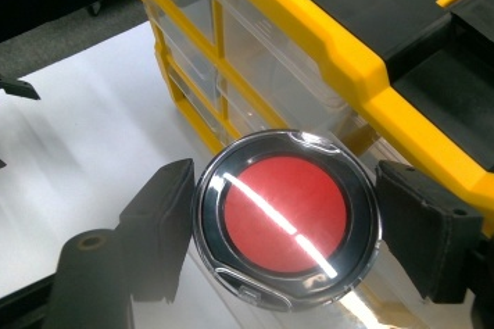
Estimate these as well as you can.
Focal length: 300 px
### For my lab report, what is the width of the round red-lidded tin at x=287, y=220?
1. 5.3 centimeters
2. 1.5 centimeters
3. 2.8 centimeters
1.

